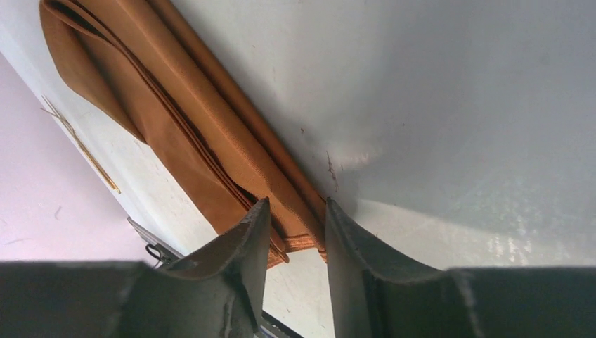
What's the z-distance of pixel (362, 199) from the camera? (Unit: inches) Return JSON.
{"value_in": 5.8}
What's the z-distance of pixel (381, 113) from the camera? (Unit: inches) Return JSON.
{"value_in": 4.4}
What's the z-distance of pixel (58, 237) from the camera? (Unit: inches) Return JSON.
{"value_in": 30.3}
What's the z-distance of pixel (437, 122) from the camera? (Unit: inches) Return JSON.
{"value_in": 3.9}
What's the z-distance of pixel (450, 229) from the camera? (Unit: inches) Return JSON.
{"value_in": 4.8}
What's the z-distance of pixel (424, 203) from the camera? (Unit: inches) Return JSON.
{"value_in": 4.8}
